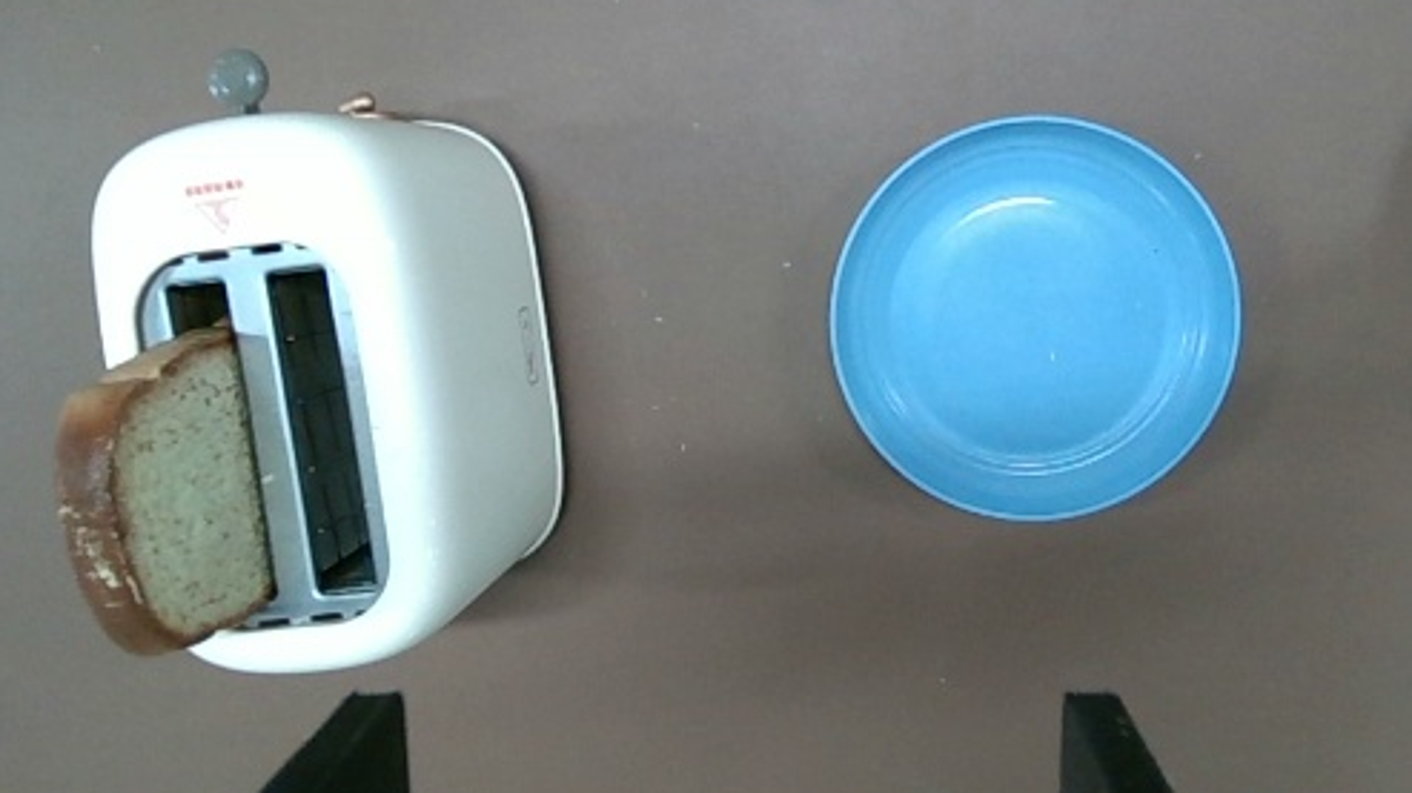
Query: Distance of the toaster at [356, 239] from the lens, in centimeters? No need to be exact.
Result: around 42 cm
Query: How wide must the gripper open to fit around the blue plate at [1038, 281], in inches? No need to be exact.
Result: around 8 in
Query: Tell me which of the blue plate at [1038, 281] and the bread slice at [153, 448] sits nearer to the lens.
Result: the bread slice
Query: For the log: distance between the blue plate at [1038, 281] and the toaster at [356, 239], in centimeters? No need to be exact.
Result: around 32 cm
